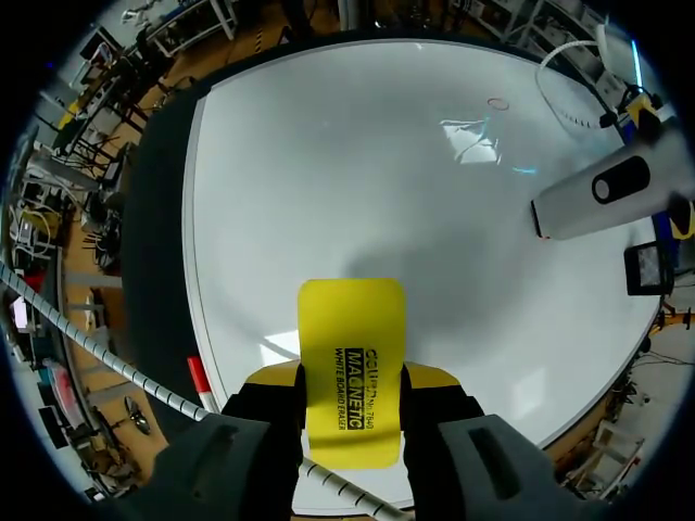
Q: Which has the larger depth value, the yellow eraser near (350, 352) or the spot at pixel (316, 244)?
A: The spot at pixel (316, 244)
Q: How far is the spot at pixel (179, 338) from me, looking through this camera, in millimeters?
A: 174 millimeters
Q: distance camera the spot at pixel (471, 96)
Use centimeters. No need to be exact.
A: 19 centimeters
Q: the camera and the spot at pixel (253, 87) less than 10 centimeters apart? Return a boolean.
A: False
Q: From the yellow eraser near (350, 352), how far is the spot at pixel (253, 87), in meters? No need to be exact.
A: 0.31 meters
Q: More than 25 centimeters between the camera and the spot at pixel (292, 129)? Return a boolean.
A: False
